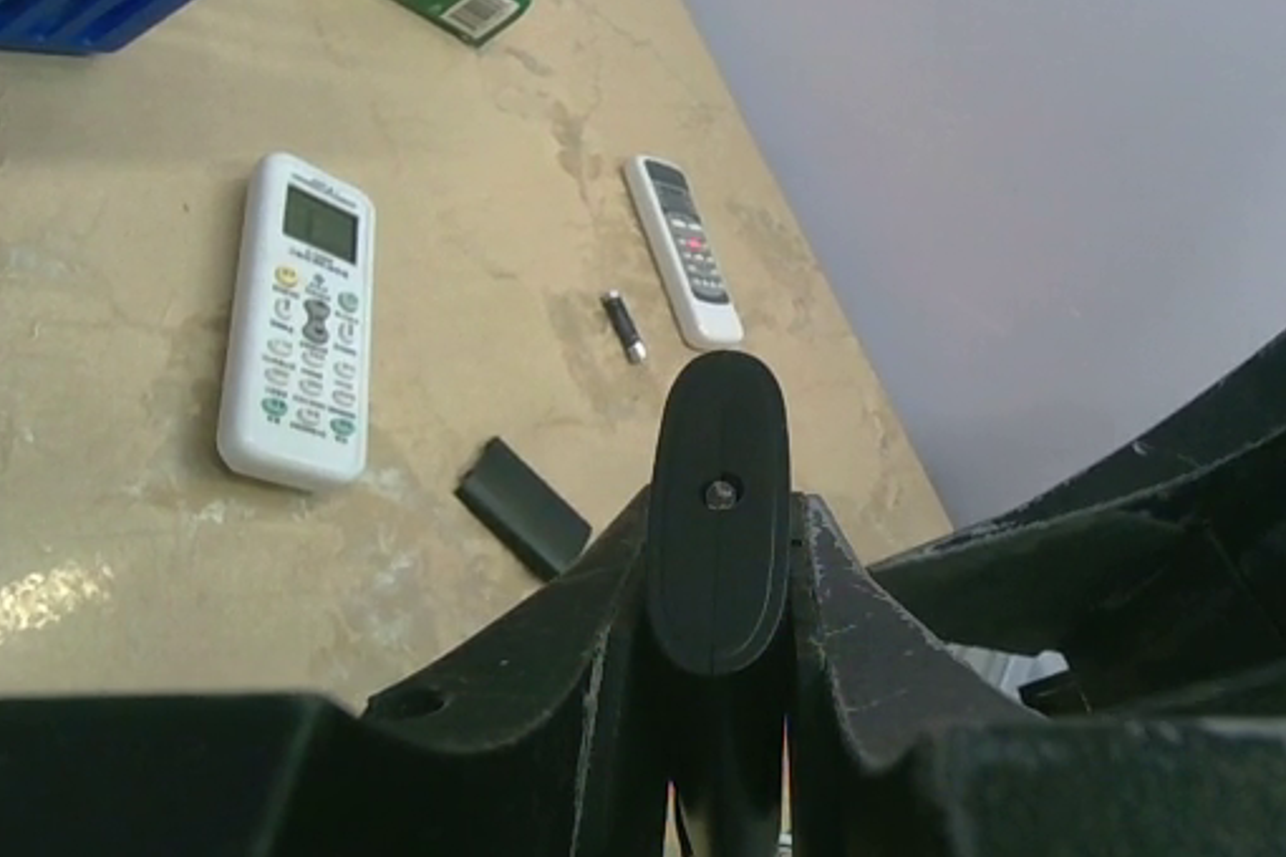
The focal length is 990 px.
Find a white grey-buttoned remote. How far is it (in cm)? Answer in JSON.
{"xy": [293, 427], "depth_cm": 32.6}
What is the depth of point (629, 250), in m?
0.600
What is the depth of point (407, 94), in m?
0.486
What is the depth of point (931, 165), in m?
0.850
